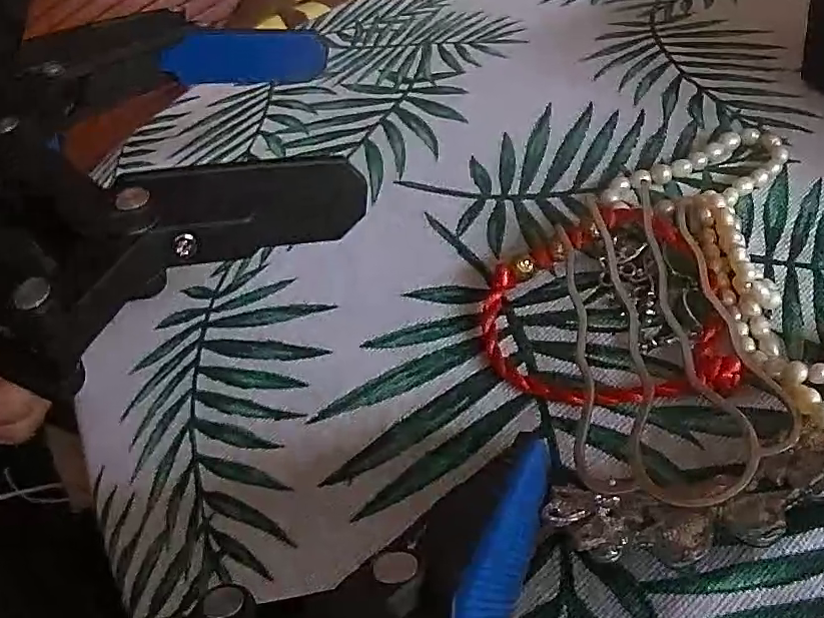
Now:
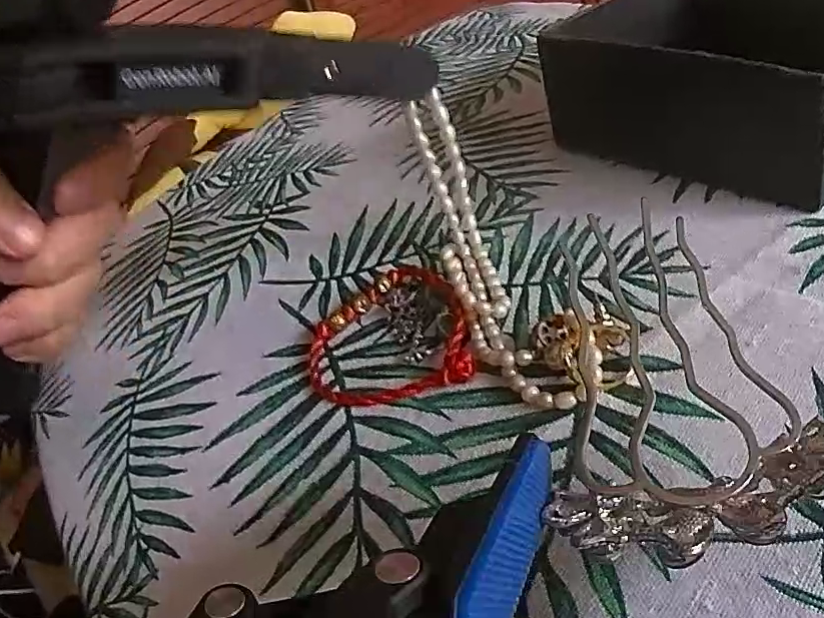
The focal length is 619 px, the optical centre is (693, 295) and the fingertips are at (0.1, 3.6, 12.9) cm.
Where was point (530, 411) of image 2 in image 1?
[796, 446]
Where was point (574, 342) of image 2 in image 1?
out of view
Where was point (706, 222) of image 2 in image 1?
out of view
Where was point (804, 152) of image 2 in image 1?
out of view
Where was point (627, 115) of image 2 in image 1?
out of view
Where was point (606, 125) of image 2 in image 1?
out of view
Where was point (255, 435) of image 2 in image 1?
[392, 416]
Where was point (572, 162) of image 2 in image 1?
[822, 106]
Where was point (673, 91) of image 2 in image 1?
out of view
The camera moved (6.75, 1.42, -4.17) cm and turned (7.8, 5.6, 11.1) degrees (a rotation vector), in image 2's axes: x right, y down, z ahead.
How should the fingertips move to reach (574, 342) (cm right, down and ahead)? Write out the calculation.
Match in image 1: out of view, so can't triangulate
Estimated depth ≈ 17.5 cm
Right of the camera = (x − centre x) × depth ÷ focal length = (574 − 693) × 17.5 ÷ 619 = -3.4 cm
Down from the camera = (y − centre y) × depth ÷ focal length = (342 − 295) × 17.5 ÷ 619 = 1.3 cm
From the fingertips = (right, down, depth) − fingertips = (-3.4, 1.3, 17.5) − (0.1, 3.6, 12.9) = (-3.5, -2.3, 4.6) cm
Between the fingers? no
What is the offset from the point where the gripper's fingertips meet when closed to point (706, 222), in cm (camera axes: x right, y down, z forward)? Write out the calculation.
Match in image 1: out of view, so can't triangulate
Estimated depth ≈ 22.5 cm
Right of the camera = (x − centre x) × depth ÷ focal length = (706 − 693) × 22.5 ÷ 619 = 0.5 cm
Down from the camera = (y − centre y) × depth ÷ focal length = (222 − 295) × 22.5 ÷ 619 = -2.7 cm
From the fingertips = (right, down, depth) − fingertips = (0.5, -2.7, 22.5) − (0.1, 3.6, 12.9) = (0.4, -6.3, 9.6) cm
Between the fingers? no
